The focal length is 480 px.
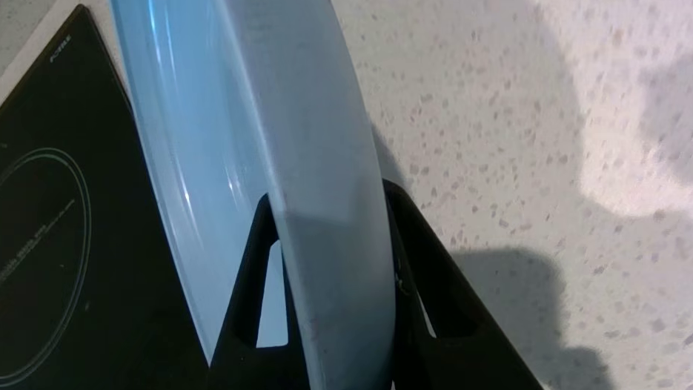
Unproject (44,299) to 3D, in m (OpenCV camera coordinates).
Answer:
(-0.239, 0.083, 0.350)

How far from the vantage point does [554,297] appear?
0.643 ft

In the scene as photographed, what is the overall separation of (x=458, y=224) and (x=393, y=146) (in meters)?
0.055

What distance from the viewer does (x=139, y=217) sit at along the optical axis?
1.040ft

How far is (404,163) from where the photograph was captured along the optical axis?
0.246 meters

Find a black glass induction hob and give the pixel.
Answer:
[25, 262]

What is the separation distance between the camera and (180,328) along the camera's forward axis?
269mm

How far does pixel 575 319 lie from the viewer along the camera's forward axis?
0.190 metres

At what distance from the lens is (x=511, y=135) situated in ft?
0.725

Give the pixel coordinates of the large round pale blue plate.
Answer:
[262, 136]

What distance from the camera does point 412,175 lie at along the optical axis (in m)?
0.242

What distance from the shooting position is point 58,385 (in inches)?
12.21

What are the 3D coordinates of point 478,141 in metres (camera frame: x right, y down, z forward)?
(0.060, -0.024, 0.228)
